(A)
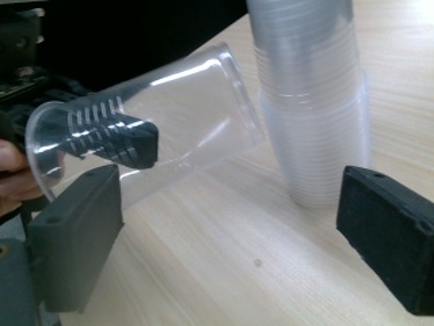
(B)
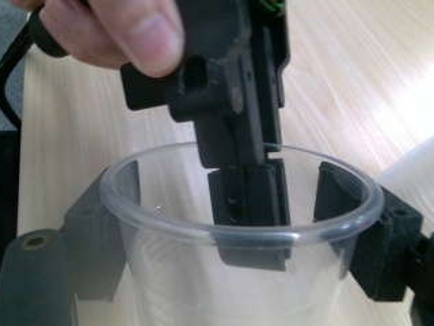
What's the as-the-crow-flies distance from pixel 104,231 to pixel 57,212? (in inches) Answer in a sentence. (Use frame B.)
Pixel 57,212 lies at a distance from pixel 104,231 of about 4.5 inches.
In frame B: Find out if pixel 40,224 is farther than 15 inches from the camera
no
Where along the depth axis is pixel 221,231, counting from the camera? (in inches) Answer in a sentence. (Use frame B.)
The estimated depth of pixel 221,231 from the camera is 2.5 inches.
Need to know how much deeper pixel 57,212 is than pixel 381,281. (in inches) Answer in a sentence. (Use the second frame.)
How much farther pixel 57,212 is than pixel 381,281 from the camera: 3.5 inches.
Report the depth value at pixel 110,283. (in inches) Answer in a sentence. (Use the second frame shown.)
The depth at pixel 110,283 is 3.1 inches.
